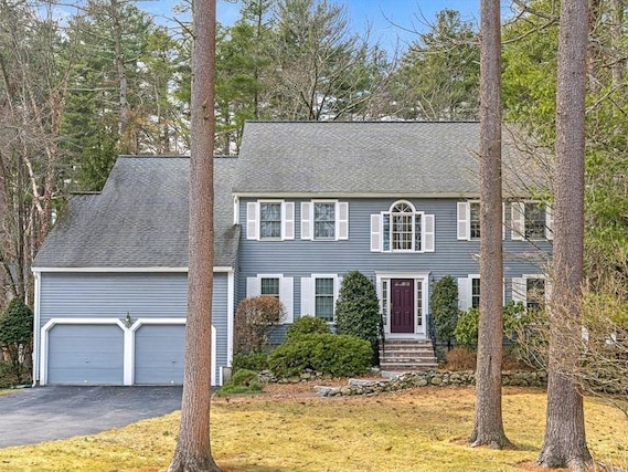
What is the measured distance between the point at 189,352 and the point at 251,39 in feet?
82.9

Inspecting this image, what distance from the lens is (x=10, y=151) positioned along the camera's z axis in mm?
24858

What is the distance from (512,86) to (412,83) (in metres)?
13.2

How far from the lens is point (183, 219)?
22.8 m

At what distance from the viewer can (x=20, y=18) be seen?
80.6 feet

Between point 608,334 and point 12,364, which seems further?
point 12,364

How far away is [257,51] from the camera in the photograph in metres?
32.1

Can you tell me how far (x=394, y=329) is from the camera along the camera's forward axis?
21713 millimetres

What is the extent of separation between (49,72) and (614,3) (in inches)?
771

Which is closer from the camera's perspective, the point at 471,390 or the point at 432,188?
the point at 471,390

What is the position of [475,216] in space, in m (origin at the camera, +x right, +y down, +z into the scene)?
(5.15, -0.64, 21.83)

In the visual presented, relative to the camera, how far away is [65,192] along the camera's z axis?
28.9 meters

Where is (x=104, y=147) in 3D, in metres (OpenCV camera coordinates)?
(-8.17, -3.44, 26.83)

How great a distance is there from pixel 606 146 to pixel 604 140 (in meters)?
0.15

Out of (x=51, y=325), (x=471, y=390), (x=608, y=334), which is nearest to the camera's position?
(x=608, y=334)

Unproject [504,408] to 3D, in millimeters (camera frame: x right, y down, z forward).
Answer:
(4022, 3626, 14377)

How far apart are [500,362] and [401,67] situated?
25.3 metres

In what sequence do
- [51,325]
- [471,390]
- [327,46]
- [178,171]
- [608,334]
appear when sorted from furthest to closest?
[327,46]
[178,171]
[51,325]
[471,390]
[608,334]

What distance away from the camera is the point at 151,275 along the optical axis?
21.0 metres

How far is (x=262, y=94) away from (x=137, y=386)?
16.3 m

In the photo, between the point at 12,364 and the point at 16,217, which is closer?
the point at 12,364

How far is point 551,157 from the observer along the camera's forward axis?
17083 millimetres

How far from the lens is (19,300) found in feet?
72.0
